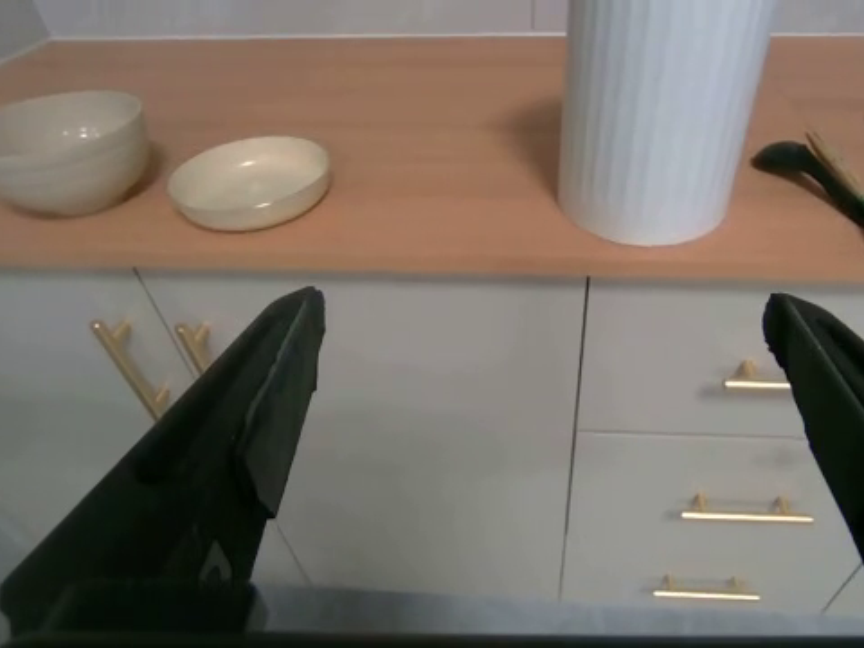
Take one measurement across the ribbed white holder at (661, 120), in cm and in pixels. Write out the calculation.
Actual span ≈ 12.4 cm
Opposite edges: (561, 115), (747, 125)
Apparent span = √((747 - 561)² + (125 - 115)²) = 186 px
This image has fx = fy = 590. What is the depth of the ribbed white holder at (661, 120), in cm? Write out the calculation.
Distance from the camera = focal length · actual span / apparent span = 590 · 12.4 / 186 = 39.3 cm
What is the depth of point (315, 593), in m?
0.961
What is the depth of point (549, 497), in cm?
68.1
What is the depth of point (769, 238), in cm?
44.2
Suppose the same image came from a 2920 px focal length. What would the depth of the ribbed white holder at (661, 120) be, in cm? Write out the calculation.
Distance from the camera = focal length · actual span / apparent span = 2920 · 12.4 / 186 = 194.7 cm
